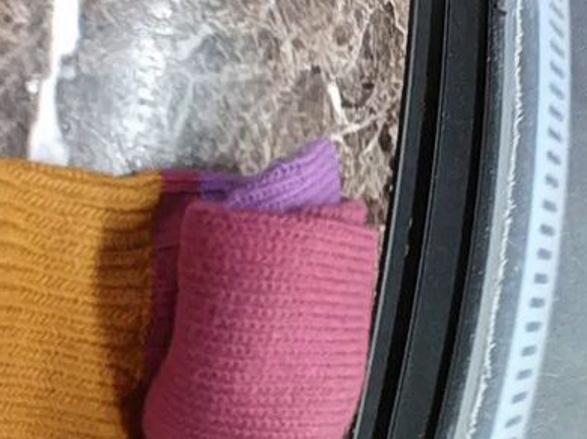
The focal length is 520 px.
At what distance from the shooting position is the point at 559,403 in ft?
0.80

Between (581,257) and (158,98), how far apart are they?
0.774 feet

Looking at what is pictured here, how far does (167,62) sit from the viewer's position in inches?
4.02

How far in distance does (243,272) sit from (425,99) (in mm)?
106

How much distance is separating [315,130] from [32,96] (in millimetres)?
69

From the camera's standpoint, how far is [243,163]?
11.5 centimetres

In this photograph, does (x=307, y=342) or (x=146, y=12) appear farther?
(x=146, y=12)

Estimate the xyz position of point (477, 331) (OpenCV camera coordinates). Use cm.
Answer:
(6.9, 4.2, 18.2)

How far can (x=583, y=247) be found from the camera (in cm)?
24.7

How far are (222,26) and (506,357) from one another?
16.8cm

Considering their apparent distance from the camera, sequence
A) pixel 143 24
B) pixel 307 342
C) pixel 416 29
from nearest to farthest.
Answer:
pixel 307 342 → pixel 143 24 → pixel 416 29

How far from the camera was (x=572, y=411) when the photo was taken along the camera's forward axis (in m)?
0.26

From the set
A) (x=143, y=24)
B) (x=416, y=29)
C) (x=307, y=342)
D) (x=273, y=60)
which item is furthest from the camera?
(x=416, y=29)

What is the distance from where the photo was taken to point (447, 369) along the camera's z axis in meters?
0.18

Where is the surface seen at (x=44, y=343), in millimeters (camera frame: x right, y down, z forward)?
(-43, 22, 80)

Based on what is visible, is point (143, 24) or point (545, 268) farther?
point (545, 268)

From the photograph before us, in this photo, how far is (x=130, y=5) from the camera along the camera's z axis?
0.314 feet

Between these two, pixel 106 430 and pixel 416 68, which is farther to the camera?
pixel 416 68

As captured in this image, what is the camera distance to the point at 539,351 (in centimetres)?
21.9

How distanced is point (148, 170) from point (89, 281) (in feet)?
0.09

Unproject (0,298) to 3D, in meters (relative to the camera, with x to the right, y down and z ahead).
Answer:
(-0.048, 0.013, 0.075)

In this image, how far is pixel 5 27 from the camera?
0.08m
